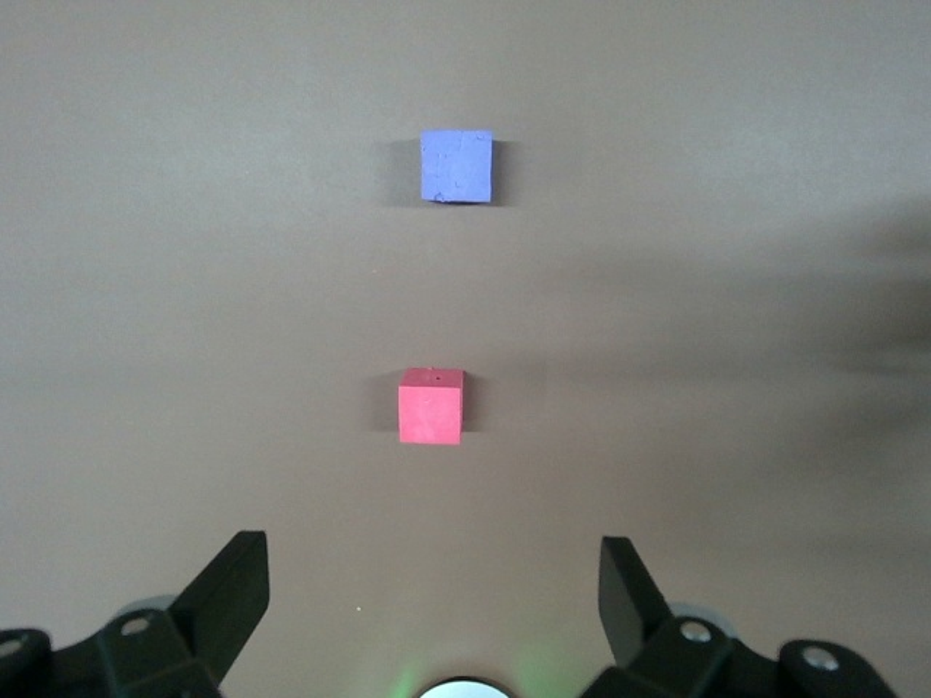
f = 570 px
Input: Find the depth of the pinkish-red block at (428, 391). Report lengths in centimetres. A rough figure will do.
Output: It's about 54 cm away.
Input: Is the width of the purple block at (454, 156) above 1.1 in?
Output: yes
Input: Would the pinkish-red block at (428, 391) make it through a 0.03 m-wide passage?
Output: no
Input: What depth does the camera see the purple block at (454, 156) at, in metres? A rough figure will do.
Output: I'd estimate 0.49 m.
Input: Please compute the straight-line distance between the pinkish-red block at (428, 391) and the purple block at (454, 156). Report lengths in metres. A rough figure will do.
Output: The distance is about 0.22 m.
